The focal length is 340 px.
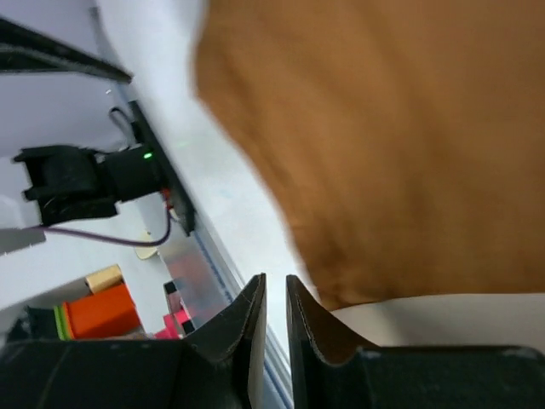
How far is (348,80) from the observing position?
0.380ft

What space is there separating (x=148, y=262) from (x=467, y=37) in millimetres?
2380

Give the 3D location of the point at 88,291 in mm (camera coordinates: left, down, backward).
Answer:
(1279, 547, -2219)

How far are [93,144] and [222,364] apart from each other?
815 millimetres

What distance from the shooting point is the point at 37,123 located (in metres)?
0.622

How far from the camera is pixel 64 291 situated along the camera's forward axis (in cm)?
214.4

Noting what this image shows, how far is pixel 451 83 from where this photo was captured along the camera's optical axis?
0.289 ft

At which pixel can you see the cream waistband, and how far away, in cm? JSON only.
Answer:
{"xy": [426, 311], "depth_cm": 12.9}

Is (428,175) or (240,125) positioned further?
(240,125)

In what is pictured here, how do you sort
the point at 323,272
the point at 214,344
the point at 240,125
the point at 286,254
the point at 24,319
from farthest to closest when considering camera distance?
the point at 24,319, the point at 286,254, the point at 240,125, the point at 323,272, the point at 214,344

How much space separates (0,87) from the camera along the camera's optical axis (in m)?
0.541

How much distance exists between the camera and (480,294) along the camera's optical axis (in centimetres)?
10.5

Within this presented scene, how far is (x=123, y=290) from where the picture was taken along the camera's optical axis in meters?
2.174

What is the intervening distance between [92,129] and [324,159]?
0.711m

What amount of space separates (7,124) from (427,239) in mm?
740

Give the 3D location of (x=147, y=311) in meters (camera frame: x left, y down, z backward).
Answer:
(0.826, 0.636, -2.090)

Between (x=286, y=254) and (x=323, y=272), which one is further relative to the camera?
(x=286, y=254)

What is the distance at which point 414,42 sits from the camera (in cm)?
9.3
